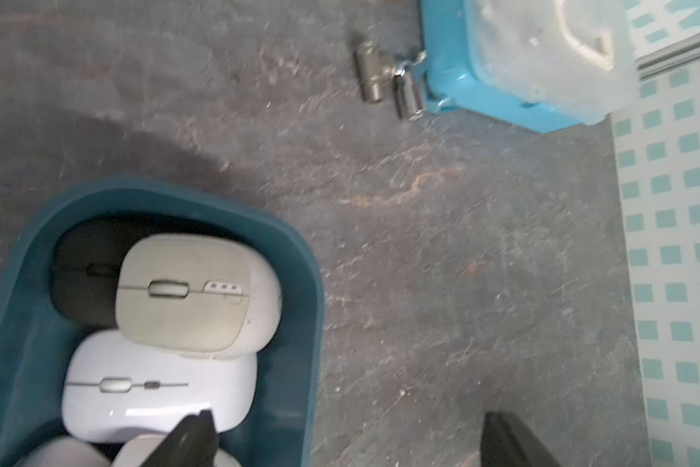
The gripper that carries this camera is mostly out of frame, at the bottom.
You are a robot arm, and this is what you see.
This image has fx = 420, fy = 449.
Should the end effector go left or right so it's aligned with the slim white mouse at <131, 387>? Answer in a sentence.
Measured against the claw, the slim white mouse at <131, 387> lies left.
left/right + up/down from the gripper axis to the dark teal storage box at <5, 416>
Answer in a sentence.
The sideways and vertical offset from the gripper's axis to the dark teal storage box at <5, 416> is 0.174 metres to the left and 0.104 metres down.
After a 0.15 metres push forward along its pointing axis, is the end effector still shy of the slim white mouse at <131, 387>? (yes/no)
No
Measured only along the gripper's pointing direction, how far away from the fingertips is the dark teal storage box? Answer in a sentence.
In the pointing direction, the distance still to close between the jaws and the dark teal storage box is 0.086 metres.
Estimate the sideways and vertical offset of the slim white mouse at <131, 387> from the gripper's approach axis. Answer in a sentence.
The in-plane displacement from the gripper axis to the slim white mouse at <131, 387> amounts to 0.118 metres to the left and 0.106 metres down.
